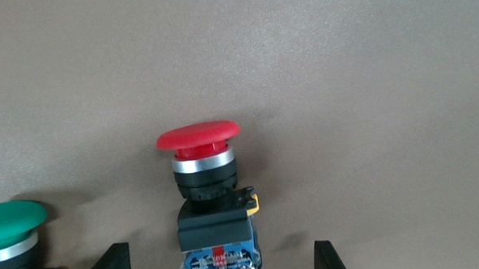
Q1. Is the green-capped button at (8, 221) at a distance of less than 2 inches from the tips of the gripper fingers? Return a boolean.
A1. False

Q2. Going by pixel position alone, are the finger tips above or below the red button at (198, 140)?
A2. Below

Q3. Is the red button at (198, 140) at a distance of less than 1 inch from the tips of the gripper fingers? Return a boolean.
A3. False

